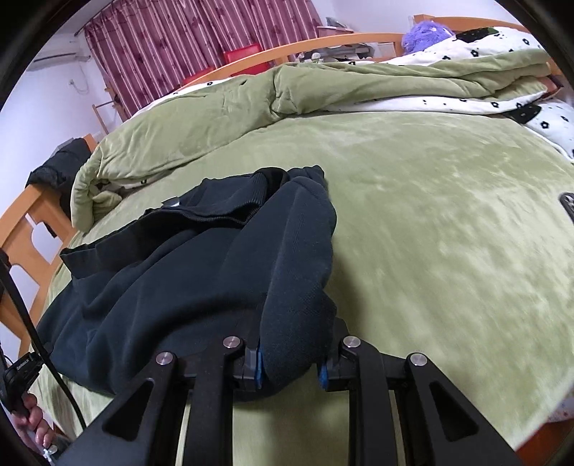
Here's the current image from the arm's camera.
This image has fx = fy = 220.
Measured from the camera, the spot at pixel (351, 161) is 30 cm away.
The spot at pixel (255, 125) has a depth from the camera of 55 cm.
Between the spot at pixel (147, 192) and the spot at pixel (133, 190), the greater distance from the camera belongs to the spot at pixel (133, 190).
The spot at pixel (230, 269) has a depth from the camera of 14 cm.
